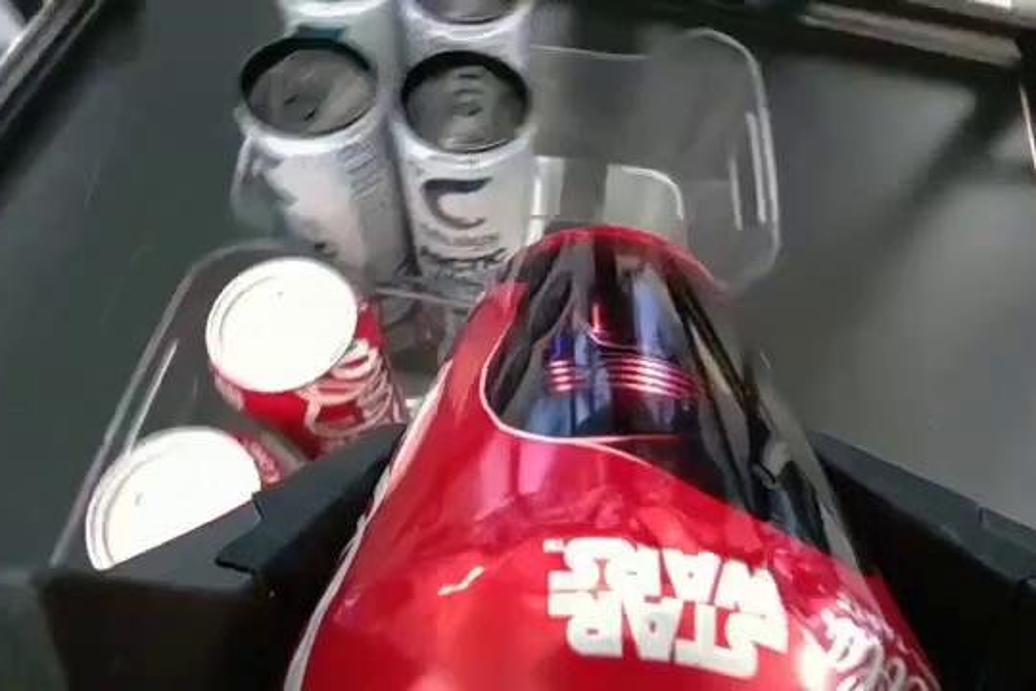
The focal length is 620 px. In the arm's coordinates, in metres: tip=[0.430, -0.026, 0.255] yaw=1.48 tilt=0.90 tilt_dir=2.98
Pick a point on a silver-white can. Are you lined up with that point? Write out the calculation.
Silver-white can: pixel (463, 123)
Spot straight below the gripper: (593, 460)
Gap right in the picture ≈ -0.033 m
Gap up in the picture ≈ 0.164 m
Picture right, in the arm's axes = (cos(yaw), sin(yaw)) = (cos(1.48), sin(1.48)) = (0.091, 0.996)
Picture up, in the arm's axes = (-sin(yaw), cos(yaw)) = (-0.996, 0.091)
Move = gap right · picture right + gap up · picture up = -0.033 · (0.091, 0.996) + 0.164 · (-0.996, 0.091) = (-0.166, -0.018) m
New position = tip + move = (0.430, -0.026) + (-0.166, -0.018) = (0.264, -0.044) m
Length of the move = √((-0.166)² + (-0.018)²) = 0.167 m
Lined up (within 0.02 m)? 0.167 ≥ 0.02, so no
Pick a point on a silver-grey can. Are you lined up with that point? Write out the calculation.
Silver-grey can: pixel (313, 183)
Spot straight below the gripper: (593, 460)
Gap right in the picture ≈ -0.094 m
Gap up in the picture ≈ 0.150 m
Picture right, in the arm's axes = (cos(yaw), sin(yaw)) = (cos(1.48), sin(1.48)) = (0.091, 0.996)
Picture up, in the arm's axes = (-sin(yaw), cos(yaw)) = (-0.996, 0.091)
Move = gap right · picture right + gap up · picture up = -0.094 · (0.091, 0.996) + 0.150 · (-0.996, 0.091) = (-0.158, -0.080) m
New position = tip + move = (0.430, -0.026) + (-0.158, -0.080) = (0.272, -0.106) m
Length of the move = √((-0.158)² + (-0.080)²) = 0.177 m
Lined up (within 0.02 m)? 0.177 ≥ 0.02, so no
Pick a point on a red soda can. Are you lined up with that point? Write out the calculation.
Red soda can: pixel (292, 325)
Spot straight below the gripper: (593, 460)
Gap right in the picture ≈ -0.094 m
Gap up in the picture ≈ 0.091 m
Picture right, in the arm's axes = (cos(yaw), sin(yaw)) = (cos(1.48), sin(1.48)) = (0.091, 0.996)
Picture up, in the arm's axes = (-sin(yaw), cos(yaw)) = (-0.996, 0.091)
Move = gap right · picture right + gap up · picture up = -0.094 · (0.091, 0.996) + 0.091 · (-0.996, 0.091) = (-0.099, -0.085) m
New position = tip + move = (0.430, -0.026) + (-0.099, -0.085) = (0.331, -0.111) m
Length of the move = √((-0.099)² + (-0.085)²) = 0.130 m
Lined up (within 0.02 m)? 0.130 ≥ 0.02, so no
